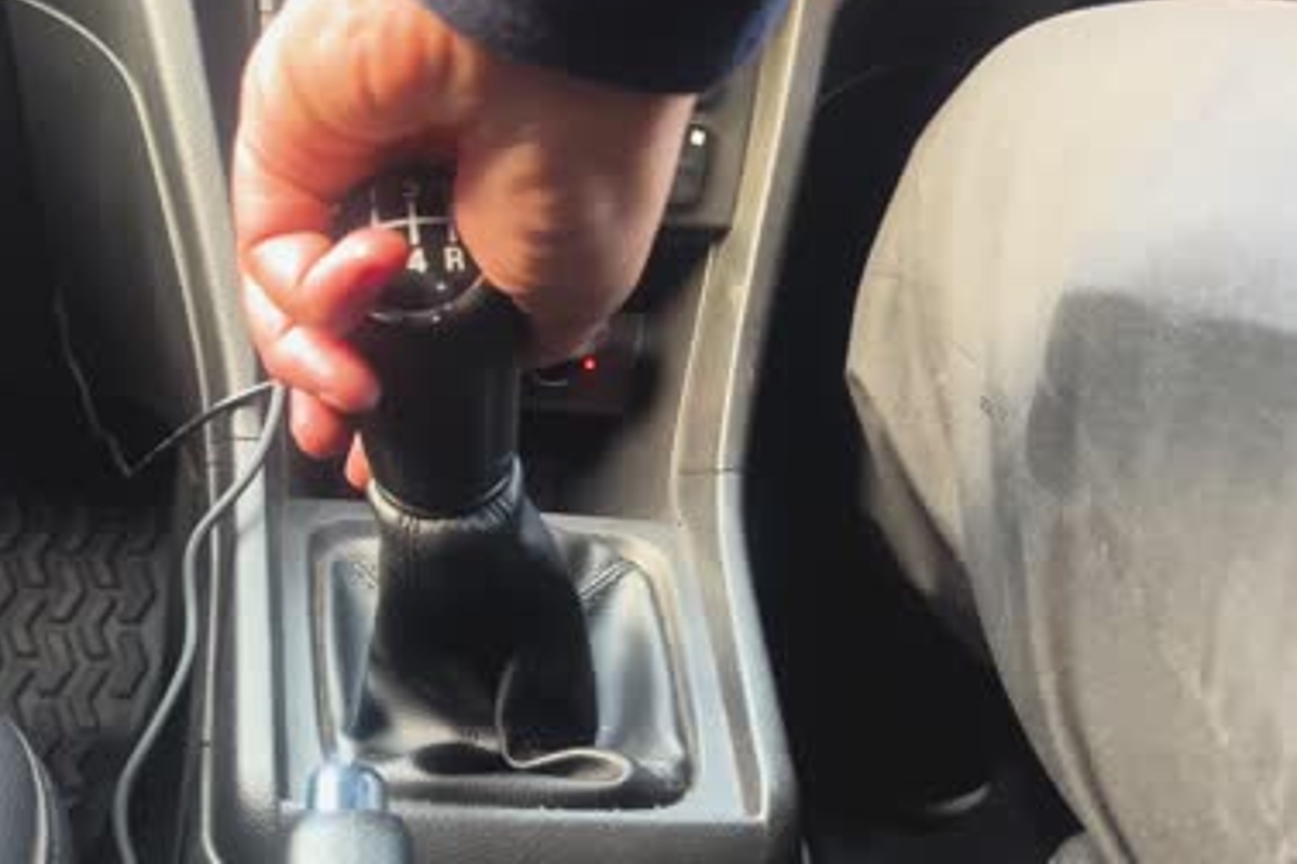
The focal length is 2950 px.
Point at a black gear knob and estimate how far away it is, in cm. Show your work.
Position in the image: (435, 356)
Edges: (411, 170), (455, 514)
Size in pixels = sqrt((455 - 411)^2 + (514 - 170)^2) = 347 px
True size ≈ 11.1 cm
Depth = focal length * true size / size in pixels = 2950 * 11.1 / 347 = 94.4 cm
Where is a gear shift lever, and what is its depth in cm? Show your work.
Position in the image: (462, 507)
Edges: (414, 170), (504, 755)
Size in pixels = sqrt((504 - 414)^2 + (755 - 170)^2) = 592 px
True size ≈ 20.8 cm
Depth = focal length * true size / size in pixels = 2950 * 20.8 / 592 = 103.6 cm
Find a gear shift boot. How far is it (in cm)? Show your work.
Position in the image: (500, 662)
Edges: (321, 576), (686, 752)
Size in pixels = sqrt((686 - 321)^2 + (752 - 576)^2) = 405 px
True size ≈ 15.2 cm
Depth = focal length * true size / size in pixels = 2950 * 15.2 / 405 = 110.7 cm
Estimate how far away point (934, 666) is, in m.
1.439
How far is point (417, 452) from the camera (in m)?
0.993
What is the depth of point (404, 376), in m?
0.946
